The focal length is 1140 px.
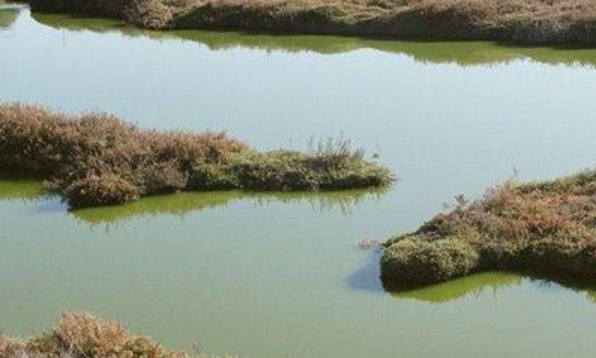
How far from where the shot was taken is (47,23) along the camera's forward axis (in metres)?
46.0

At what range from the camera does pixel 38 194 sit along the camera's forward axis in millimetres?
23813

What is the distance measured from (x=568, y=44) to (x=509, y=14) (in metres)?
2.95

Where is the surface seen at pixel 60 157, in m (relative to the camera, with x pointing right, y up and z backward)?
(-5.16, 0.47, -24.73)

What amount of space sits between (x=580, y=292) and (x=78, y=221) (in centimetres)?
968

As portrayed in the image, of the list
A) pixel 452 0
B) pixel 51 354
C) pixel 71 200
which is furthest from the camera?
pixel 452 0

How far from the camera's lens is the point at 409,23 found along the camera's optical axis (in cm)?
3982

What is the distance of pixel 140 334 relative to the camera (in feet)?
52.6

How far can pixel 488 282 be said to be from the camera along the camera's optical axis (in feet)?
60.3

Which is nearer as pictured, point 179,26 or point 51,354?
point 51,354

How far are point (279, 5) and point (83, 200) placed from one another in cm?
2124

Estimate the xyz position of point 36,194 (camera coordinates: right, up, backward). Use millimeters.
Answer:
(-5470, -330, -23829)

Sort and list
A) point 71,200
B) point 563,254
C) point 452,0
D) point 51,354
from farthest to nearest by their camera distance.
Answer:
point 452,0, point 71,200, point 563,254, point 51,354

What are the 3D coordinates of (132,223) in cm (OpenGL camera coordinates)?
(-319, -85, -2197)

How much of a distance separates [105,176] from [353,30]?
61.8 feet

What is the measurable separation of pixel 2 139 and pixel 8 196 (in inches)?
86.6

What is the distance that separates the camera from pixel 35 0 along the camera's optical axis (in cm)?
5015

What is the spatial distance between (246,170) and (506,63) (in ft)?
44.9

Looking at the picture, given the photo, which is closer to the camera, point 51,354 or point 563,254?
point 51,354

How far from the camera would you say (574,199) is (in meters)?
20.3

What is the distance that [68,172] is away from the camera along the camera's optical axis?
79.3ft

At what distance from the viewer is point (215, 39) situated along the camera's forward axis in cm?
4078

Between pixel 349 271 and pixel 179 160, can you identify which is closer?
pixel 349 271
